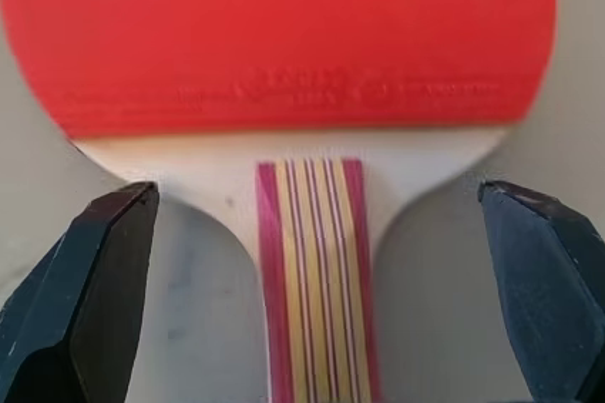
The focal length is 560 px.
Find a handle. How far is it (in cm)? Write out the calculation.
Location: (319, 255)
Edges: (264, 296), (371, 289)
Size in pixels = sqrt((371 - 264)**2 + (296 - 289)**2) = 107 px
True size ~ 2.2 cm
Distance from the camera = focal length * true size / size in pixels = 560 * 2.2 / 107 = 11.5 cm
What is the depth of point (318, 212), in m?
0.118
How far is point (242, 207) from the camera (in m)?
0.123
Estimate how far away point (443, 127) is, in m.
0.125
